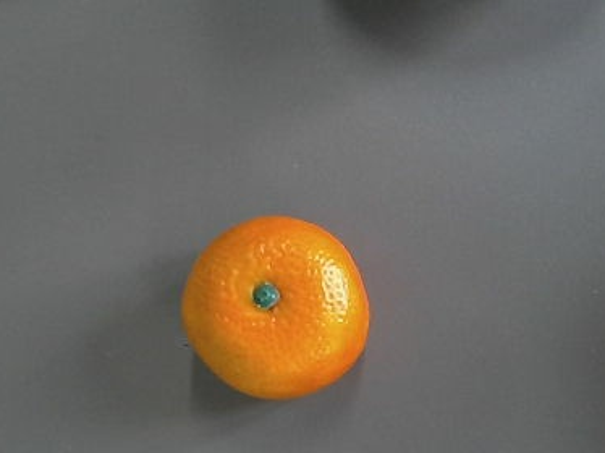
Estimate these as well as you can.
[request] what is distance of the surface at (500, 149) to the camera
[reply] 32 centimetres.
[request] Estimate the distance that separates the surface at (484, 361) and the surface at (500, 149).
[reply] 9 centimetres.
[request] Tell me how far into the scene the surface at (314, 135) sits, measured from the camera.
[reply] 34 centimetres.
[request] Need depth of the surface at (510, 105) from the camera.
[reply] 33 centimetres.
